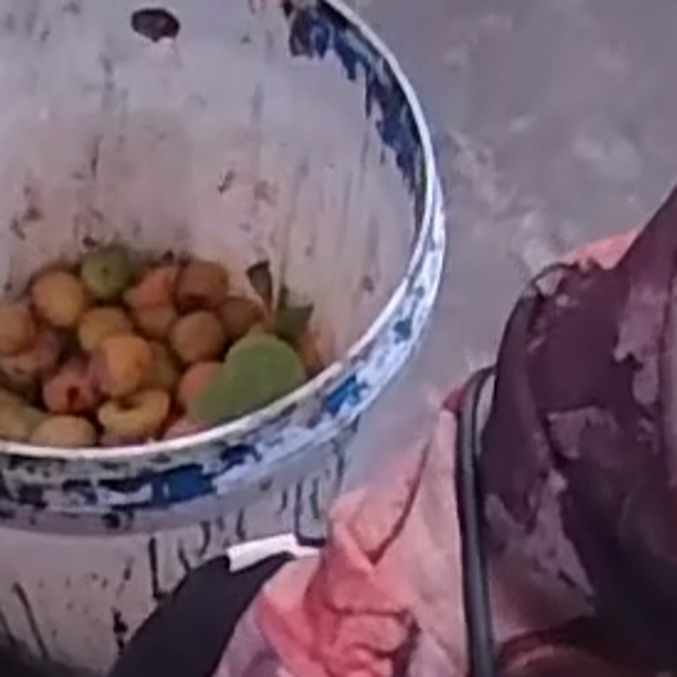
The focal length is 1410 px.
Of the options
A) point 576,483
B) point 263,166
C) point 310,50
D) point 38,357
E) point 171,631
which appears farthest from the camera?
point 38,357

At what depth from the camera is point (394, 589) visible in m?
0.304

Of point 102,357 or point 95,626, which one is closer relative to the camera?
point 95,626

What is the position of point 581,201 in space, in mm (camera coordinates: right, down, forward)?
(175, -98, 1036)

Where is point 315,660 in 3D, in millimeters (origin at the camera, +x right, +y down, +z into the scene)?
(-5, 70, 301)

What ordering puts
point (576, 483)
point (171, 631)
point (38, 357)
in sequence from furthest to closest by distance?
point (38, 357), point (171, 631), point (576, 483)

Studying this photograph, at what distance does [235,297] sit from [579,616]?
604 mm

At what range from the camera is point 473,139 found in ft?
3.417

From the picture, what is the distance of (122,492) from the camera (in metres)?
0.575

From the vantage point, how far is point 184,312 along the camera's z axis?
2.800ft

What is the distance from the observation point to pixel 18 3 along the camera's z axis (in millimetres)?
678

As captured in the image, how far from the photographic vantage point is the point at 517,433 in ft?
0.999

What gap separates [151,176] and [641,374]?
21.34 inches

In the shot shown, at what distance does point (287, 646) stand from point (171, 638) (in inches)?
4.67

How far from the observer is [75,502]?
0.576 meters

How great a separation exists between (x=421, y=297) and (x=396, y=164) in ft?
0.289

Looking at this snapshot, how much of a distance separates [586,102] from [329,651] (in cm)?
79.6

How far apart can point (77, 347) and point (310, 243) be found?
0.172 metres

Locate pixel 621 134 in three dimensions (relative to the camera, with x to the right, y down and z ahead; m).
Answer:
(0.203, -0.146, 1.036)

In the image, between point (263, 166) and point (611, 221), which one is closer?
point (263, 166)

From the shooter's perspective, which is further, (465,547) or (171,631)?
(171,631)

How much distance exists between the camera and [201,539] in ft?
2.126

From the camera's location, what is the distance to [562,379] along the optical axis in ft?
0.993
